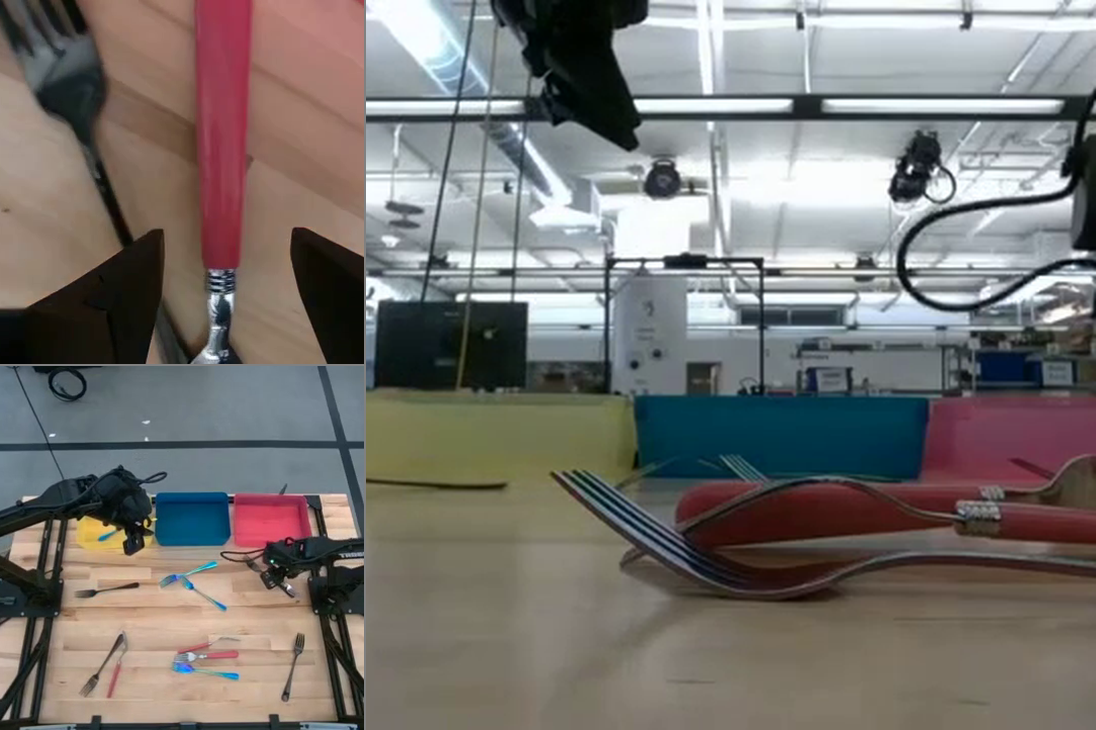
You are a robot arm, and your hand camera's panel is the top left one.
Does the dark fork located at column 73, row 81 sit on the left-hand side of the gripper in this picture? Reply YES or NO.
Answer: YES.
